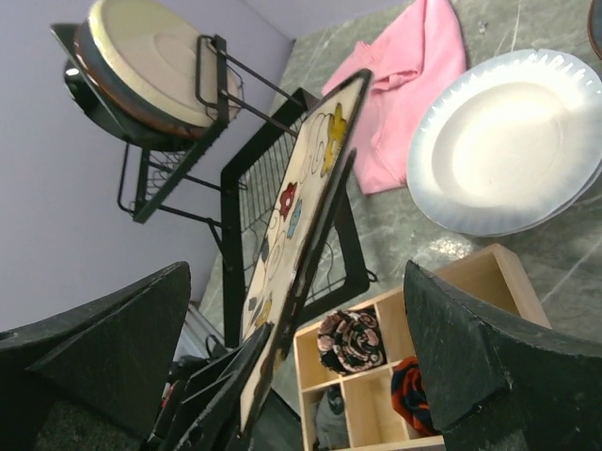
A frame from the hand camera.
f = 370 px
Measured from the camera, point 282,67 is 37 inches away.
The range from the camera to point 33,55 is 26 inches.
The camera depth at point 118,101 is 17 inches.
Between point 451,188 and point 150,312, the one closer to the camera is point 150,312.
From where the picture was taken, point 186,299 is about 6 inches away.
The estimated depth of point 246,164 from the camera is 33 inches.
The distance separating point 282,67 and point 33,55 is roughly 21 inches.
